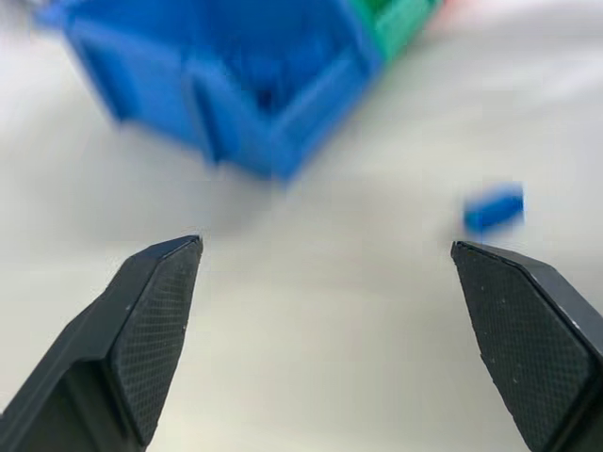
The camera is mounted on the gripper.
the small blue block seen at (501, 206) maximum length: 3.3 cm
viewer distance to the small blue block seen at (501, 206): 18.6 cm
